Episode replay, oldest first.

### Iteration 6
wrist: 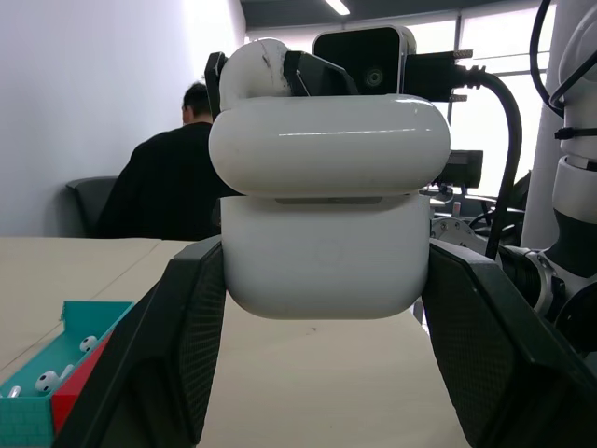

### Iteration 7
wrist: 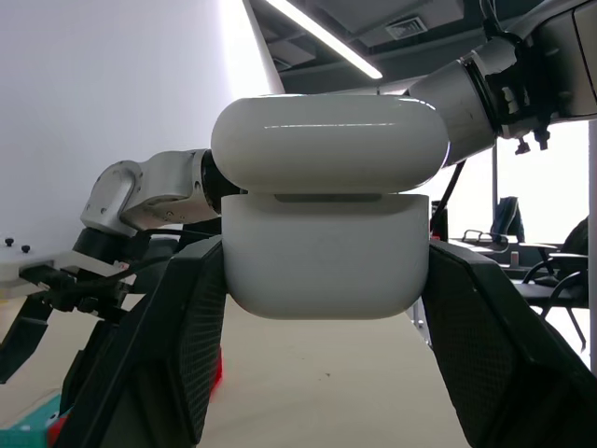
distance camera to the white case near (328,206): 8.5 cm
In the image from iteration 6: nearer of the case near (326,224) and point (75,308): The case near (326,224)
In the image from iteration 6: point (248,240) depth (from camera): 8.5 cm
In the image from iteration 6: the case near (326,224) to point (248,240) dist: 1.8 cm
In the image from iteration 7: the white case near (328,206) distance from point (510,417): 5.3 cm
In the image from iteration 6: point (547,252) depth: 30.6 cm
